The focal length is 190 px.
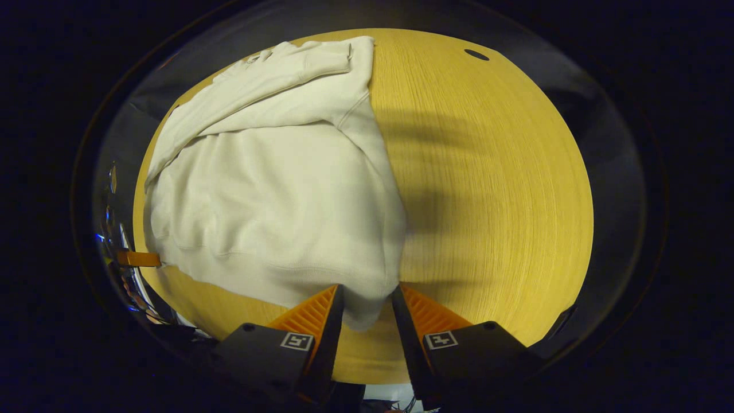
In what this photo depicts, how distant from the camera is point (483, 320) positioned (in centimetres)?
12.7

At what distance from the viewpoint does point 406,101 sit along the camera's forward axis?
15.7cm

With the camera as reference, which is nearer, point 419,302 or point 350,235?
point 419,302

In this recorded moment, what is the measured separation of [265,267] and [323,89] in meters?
0.211

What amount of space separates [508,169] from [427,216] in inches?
4.31

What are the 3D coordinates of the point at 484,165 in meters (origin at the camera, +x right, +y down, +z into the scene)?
(0.110, -0.049, 0.144)

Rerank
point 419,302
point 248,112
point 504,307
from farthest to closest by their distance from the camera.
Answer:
point 248,112
point 504,307
point 419,302

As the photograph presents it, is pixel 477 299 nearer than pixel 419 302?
No

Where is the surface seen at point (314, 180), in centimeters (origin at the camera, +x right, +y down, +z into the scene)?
(-4.4, -2.8, 14.3)

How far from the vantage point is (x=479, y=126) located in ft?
0.492

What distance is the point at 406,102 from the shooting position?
157 mm

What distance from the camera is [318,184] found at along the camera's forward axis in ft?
0.468

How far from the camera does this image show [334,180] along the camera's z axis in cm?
14.1

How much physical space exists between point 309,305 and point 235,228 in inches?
4.21

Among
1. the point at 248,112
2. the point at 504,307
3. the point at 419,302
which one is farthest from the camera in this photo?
the point at 248,112

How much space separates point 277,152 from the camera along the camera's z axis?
0.150 m

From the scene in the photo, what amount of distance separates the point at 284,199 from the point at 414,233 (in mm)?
112

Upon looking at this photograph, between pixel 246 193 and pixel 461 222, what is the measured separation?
0.193 m

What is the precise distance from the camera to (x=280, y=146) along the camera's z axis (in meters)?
0.150

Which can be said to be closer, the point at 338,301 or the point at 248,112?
the point at 338,301

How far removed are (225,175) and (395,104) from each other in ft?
0.642

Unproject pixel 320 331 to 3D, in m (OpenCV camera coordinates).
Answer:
(-0.025, 0.071, 0.074)

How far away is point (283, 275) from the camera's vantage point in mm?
134
